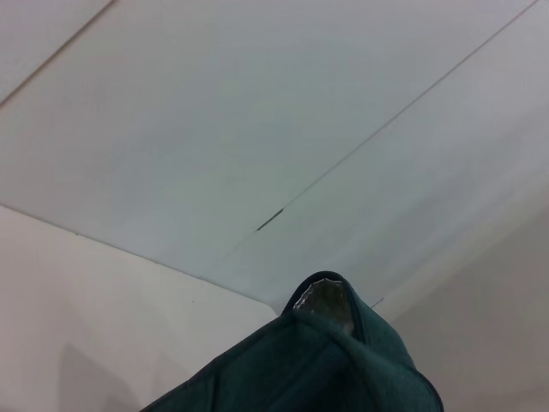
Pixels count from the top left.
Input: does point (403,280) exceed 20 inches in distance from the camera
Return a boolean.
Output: true
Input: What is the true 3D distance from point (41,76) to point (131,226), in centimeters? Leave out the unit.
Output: 20.6
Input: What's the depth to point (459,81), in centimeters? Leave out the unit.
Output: 65.6
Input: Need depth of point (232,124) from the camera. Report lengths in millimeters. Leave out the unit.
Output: 487
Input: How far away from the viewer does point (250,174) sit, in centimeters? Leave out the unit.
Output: 56.6
